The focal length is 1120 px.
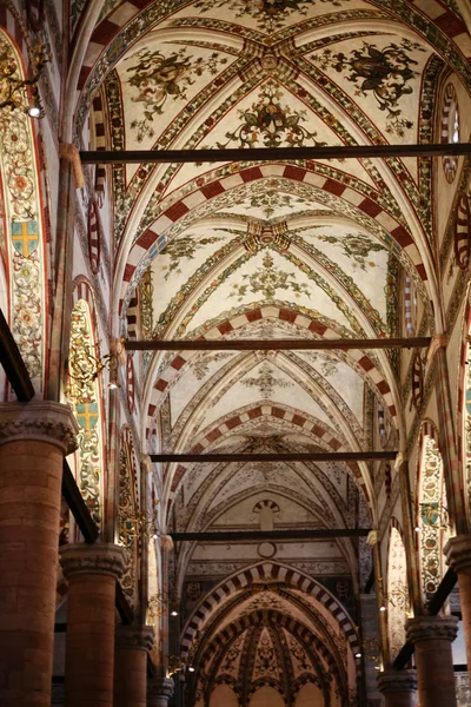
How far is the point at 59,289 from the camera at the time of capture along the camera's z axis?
39.7 ft

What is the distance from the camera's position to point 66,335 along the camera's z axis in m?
12.0

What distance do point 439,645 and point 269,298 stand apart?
786 cm

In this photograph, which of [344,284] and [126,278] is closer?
[126,278]

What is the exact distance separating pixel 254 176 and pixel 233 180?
1.29ft

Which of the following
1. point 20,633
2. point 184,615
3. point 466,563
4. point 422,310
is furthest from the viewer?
point 184,615

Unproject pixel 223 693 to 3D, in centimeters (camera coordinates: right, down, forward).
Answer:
(-45, 1230, 4041)

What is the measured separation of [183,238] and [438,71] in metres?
6.24

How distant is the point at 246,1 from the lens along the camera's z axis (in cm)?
1580

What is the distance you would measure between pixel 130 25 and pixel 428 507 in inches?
414

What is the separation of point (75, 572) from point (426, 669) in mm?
7566

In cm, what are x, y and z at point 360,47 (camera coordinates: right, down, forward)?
(184, -448, 1636)

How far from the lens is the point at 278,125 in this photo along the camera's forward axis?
58.8 feet

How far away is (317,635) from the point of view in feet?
126

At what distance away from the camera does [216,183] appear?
1869 cm

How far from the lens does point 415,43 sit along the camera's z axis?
1577 centimetres

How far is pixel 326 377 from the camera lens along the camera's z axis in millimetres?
25938

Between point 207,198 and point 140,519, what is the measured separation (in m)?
5.48

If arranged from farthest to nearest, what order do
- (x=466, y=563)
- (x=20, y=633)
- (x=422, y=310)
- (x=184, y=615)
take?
(x=184, y=615) → (x=422, y=310) → (x=466, y=563) → (x=20, y=633)

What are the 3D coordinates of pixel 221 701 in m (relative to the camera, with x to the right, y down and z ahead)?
(-0.49, 12.55, 40.25)

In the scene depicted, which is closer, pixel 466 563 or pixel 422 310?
pixel 466 563

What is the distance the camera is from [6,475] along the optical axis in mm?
10914
